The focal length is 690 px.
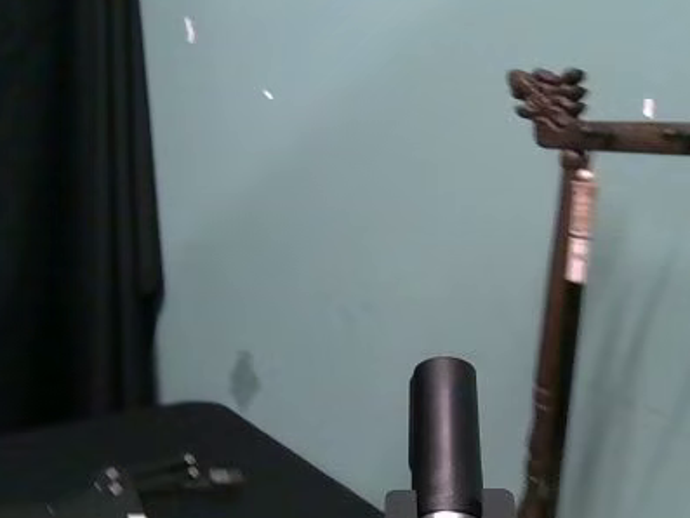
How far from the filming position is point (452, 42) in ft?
1.700

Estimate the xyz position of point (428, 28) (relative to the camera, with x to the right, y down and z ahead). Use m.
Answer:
(0.065, -0.178, 0.533)

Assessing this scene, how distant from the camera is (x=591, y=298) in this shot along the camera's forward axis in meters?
0.456

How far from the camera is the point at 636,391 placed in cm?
43.0

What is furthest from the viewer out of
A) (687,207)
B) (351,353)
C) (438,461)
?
(351,353)

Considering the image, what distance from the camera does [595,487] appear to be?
456 millimetres

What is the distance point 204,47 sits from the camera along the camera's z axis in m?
0.748

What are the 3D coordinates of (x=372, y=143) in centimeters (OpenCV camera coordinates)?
(2.5, -9.8, 58.7)

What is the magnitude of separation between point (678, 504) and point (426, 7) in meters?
0.402

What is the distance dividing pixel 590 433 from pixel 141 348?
60.4 centimetres

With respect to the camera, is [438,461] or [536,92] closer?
[438,461]

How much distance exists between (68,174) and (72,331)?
0.635 ft

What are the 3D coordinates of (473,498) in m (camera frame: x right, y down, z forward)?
(0.029, 0.055, 0.151)

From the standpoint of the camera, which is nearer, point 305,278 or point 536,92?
point 536,92

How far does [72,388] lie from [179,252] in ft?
0.831

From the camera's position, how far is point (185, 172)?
80.0 cm

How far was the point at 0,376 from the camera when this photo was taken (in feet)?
2.859

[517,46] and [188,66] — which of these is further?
[188,66]

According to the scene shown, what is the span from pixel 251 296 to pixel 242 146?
0.504 feet

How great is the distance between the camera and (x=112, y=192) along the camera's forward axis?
0.860 m

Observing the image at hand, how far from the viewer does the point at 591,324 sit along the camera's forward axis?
457 millimetres

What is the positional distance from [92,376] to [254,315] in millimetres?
272

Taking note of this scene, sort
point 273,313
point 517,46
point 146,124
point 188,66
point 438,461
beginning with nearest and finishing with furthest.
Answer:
1. point 438,461
2. point 517,46
3. point 273,313
4. point 188,66
5. point 146,124
